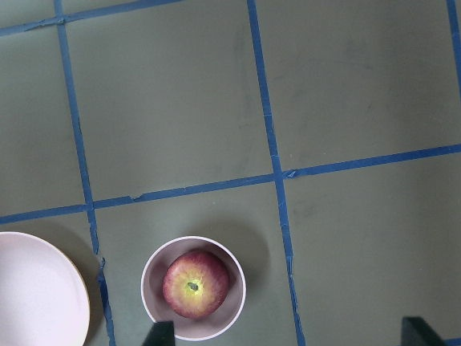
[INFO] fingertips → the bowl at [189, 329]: 307 mm
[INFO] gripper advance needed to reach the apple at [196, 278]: 241 mm
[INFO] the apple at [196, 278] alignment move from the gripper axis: 81 mm left / 61 mm down
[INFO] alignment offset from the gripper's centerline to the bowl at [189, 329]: 95 mm left / 129 mm down
